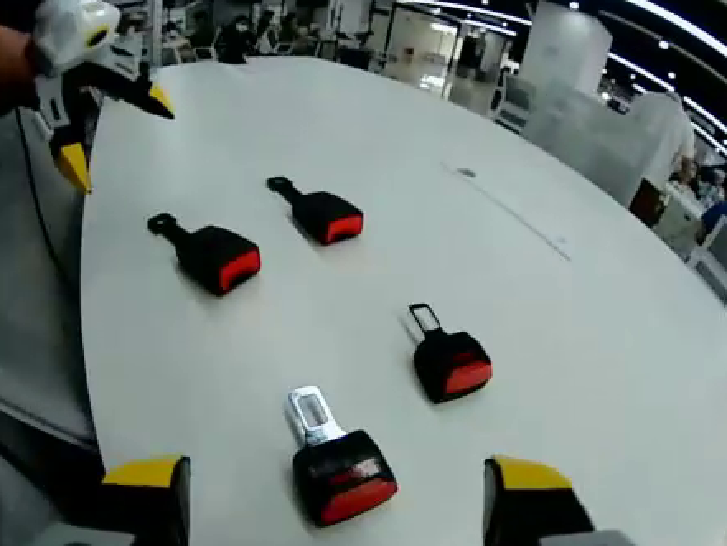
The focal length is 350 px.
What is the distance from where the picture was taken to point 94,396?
0.594 ft

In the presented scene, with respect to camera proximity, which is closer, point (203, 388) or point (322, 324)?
point (203, 388)

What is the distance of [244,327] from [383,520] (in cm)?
17.5

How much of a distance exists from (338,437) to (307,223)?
233 mm

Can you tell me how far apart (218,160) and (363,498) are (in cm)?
48.6

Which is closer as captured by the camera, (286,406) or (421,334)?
(286,406)

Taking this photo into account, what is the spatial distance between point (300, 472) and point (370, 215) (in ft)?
1.021

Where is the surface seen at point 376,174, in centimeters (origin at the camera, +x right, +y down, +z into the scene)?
(2.2, -15.1, 51.9)

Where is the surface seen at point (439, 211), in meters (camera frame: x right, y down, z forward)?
(0.103, -0.083, 0.462)

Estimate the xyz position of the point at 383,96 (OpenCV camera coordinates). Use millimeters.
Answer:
(77, -569, 1025)

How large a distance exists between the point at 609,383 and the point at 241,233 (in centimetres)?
42.4

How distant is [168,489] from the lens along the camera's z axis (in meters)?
0.070

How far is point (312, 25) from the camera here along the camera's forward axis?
4.537 metres

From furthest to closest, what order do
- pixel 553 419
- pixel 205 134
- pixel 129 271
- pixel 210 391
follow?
pixel 205 134 → pixel 129 271 → pixel 553 419 → pixel 210 391

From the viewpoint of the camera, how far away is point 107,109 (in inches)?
27.87

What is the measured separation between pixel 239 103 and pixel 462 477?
2.851 feet

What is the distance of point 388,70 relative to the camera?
5.042 meters

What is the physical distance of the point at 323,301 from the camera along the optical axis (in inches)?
11.65

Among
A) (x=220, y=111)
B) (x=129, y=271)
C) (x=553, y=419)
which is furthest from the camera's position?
(x=220, y=111)

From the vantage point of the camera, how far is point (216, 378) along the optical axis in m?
0.219

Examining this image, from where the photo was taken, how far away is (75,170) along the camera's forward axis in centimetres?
21.9

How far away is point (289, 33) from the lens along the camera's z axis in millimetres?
4399

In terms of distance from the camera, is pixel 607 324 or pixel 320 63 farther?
pixel 320 63
